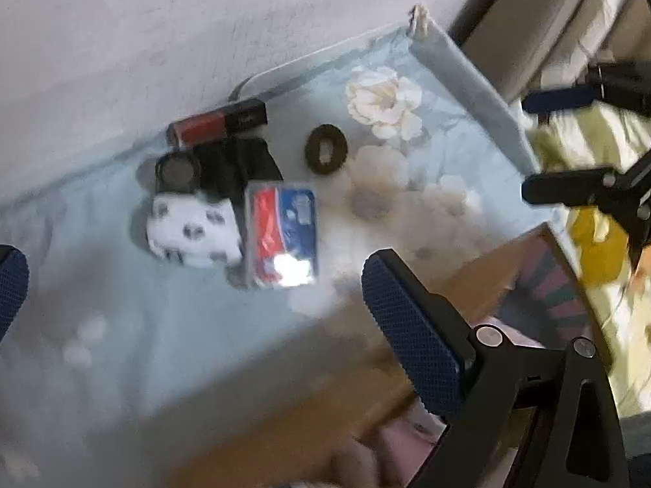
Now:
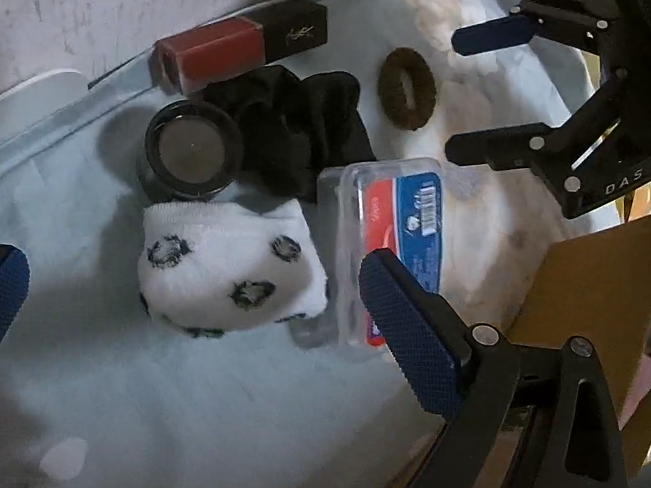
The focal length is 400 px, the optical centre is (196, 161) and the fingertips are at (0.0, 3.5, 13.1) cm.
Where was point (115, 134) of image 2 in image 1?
[146, 168]
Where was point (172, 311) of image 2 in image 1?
[156, 238]
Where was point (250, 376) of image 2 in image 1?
[202, 299]
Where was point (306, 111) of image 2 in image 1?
[234, 154]
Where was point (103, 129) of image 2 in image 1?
[140, 165]
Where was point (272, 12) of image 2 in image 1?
[233, 107]
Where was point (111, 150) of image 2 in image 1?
[143, 176]
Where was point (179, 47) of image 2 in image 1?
[180, 126]
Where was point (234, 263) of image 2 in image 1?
[187, 217]
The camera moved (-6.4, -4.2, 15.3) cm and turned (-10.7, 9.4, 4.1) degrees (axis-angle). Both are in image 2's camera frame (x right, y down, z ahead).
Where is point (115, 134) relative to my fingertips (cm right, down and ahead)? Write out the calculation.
Same point in image 1: (146, 168)
Lens distortion: small
Without the rotation = (146, 168) rotated by (10.7, -9.4, -4.1) degrees = (74, 98)
Parallax in x = 74 − 115 = -41 px
Pixels from centre = 74 − 196 = -122 px
Depth = (focal length × move right − pixels from centre × move ahead) ÷ parallax = (400 × (-6.4) − (-122) × 15.3) ÷ (-41) = (-2560 − (-1866.6)) ÷ (-41) = -693.4 ÷ (-41) = 16.9 cm
Right of the camera = (x − centre x) × depth ÷ focal length = (115 − 196) × 16.9 ÷ 400 = -3.4 cm
Down from the camera = (y − centre y) × depth ÷ focal length = (134 − 161) × 16.9 ÷ 400 = -1.1 cm
From the fingertips = (right, down, depth) − fingertips = (-3.4, -1.1, 16.9) − (0.0, 3.5, 13.1) = (-3.4, -4.6, 3.8) cm
If I closed now, would that point be between the fingertips? no
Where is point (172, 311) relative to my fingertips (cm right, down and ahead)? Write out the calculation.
Same point in image 1: (156, 238)
Lens distortion: small
Without the rotation = (156, 238) rotated by (10.7, -9.4, -4.1) degrees = (92, 168)
Parallax in y = 168 − 311 = -143 px
Pixels from centre = 168 − 161 = 7 px
Depth = (focal length × move down − pixels from centre × move ahead) ÷ parallax = (400 × (-4.2) − 7 × 15.3) ÷ (-143) = (-1680 − 107.1) ÷ (-143) = -1787.1 ÷ (-143) = 12.5 cm
Right of the camera ≈ -0.8 cm
Down from the camera ≈ 5.0 cm
From the fingertips = (right, down, depth) − fingertips = (-0.8, 5.0, 12.5) − (0.0, 3.5, 13.1) = (-0.8, 1.5, -0.6) cm
If I closed now, would that point be between the fingertips? maybe
